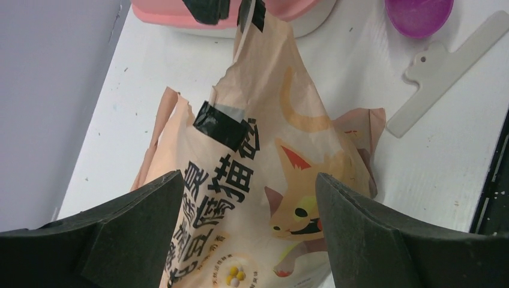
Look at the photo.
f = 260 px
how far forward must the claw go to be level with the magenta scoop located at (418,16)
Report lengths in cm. Still 18.7 cm.
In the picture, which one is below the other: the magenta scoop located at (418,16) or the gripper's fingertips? The gripper's fingertips appear below the magenta scoop located at (418,16) in the picture.
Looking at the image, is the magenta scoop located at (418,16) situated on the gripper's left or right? Right, no doubt.
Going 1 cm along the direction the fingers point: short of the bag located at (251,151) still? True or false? True
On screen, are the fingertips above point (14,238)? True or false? True.
